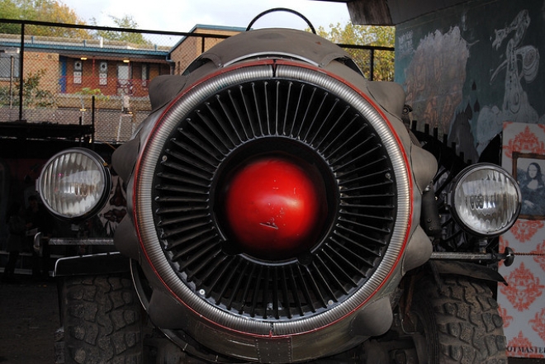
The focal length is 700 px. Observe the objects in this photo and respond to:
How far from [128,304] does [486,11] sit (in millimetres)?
8250

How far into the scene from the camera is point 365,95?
7.91ft

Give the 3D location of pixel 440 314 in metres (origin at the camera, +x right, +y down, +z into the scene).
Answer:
(0.74, 0.59, 3.10)

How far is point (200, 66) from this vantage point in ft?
9.05

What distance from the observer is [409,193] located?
2398 mm

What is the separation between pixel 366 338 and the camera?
8.86 feet

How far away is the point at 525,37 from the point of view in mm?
8695

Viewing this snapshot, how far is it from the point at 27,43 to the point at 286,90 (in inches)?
793

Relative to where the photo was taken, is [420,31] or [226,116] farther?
[420,31]

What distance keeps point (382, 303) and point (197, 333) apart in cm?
68

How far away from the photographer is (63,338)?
2.97m

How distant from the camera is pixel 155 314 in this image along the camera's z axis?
2.52 meters

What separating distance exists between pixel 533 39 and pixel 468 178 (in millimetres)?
6367

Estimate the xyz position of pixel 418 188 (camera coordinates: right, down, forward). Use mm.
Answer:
(518, 24, 2500)

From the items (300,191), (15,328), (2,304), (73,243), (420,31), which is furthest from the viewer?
(420,31)

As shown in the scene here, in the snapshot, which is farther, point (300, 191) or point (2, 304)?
point (2, 304)

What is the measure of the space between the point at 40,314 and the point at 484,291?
24.0 ft

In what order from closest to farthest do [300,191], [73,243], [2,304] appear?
[300,191]
[73,243]
[2,304]

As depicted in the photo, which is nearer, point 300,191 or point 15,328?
point 300,191

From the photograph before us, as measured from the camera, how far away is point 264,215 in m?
2.31

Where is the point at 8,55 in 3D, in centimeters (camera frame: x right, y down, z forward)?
(-589, -282, 1568)

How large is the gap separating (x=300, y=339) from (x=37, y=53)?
81.1ft

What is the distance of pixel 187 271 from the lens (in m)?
2.40
